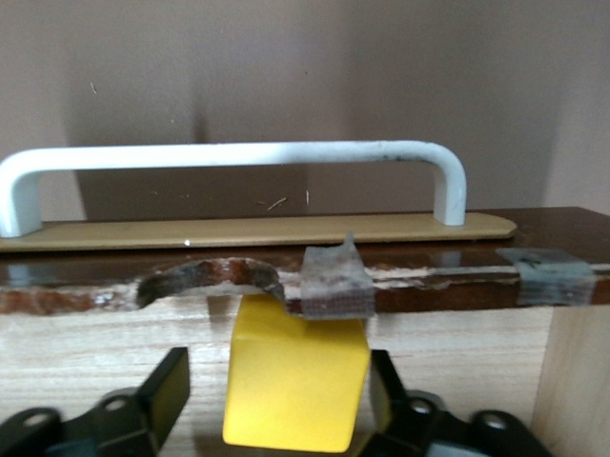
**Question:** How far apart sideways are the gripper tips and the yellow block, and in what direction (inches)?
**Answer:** right by 0.3 inches

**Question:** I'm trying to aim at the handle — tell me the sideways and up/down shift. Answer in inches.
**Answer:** left by 3.5 inches, up by 3.3 inches

